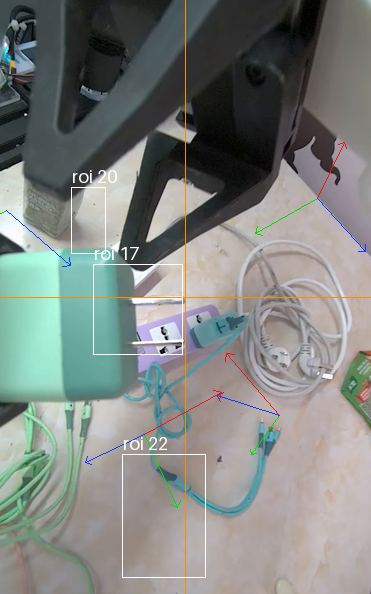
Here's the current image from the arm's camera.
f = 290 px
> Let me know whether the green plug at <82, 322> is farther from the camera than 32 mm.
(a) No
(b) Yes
b
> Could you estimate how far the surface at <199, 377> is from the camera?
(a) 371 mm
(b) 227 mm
a
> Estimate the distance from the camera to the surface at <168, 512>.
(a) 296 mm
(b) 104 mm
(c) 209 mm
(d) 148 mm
a
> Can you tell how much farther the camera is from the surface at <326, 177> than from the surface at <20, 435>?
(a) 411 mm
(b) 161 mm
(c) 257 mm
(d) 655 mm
a
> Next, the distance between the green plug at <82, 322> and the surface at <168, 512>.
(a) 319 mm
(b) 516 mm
a
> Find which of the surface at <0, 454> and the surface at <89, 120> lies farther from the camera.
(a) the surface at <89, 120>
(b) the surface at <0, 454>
b
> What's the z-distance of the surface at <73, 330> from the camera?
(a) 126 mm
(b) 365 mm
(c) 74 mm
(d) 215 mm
c
